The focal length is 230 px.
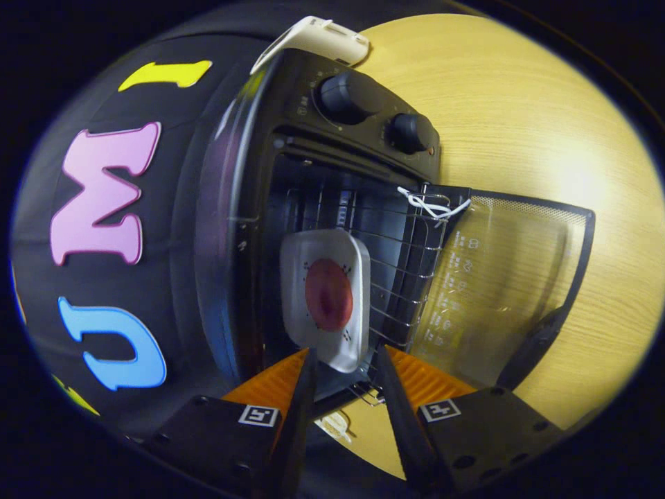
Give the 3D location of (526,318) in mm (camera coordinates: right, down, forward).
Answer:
(175, 70, 140)

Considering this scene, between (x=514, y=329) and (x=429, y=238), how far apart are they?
133mm

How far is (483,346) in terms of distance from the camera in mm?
170

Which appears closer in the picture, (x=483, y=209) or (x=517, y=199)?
(x=517, y=199)

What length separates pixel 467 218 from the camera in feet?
0.615

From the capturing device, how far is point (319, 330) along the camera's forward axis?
214mm

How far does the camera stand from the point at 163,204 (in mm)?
422

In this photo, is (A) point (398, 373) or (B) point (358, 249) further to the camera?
(B) point (358, 249)

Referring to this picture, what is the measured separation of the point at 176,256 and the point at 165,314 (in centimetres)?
17.8

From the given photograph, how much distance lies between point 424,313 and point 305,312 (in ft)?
0.428

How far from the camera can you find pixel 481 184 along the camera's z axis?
17.5 centimetres

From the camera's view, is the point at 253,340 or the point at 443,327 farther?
the point at 443,327

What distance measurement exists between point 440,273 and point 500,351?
11.7 cm

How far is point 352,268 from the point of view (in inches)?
6.92

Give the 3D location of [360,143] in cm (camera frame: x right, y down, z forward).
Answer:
(1.6, -7.2, 12.0)

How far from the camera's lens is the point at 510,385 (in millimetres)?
135

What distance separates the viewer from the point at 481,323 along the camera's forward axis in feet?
0.578

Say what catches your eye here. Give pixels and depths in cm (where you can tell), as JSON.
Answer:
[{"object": "wooden table", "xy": [533, 125]}, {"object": "black toaster oven", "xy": [256, 180], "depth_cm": 9.6}, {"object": "white cord", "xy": [431, 208]}, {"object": "white square plate", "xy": [302, 278], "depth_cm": 23.4}, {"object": "wire rack", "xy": [412, 278]}]
